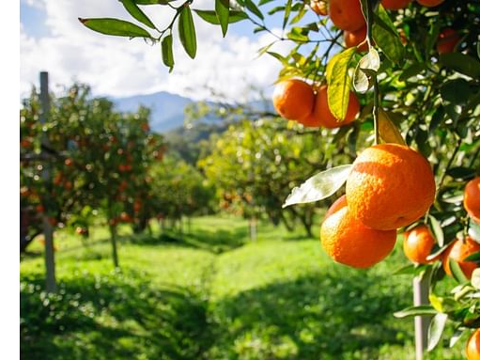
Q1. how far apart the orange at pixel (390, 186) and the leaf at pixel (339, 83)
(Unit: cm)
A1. 10.2

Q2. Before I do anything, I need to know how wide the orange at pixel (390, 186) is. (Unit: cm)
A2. 6.8

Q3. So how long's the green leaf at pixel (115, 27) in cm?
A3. 6.9

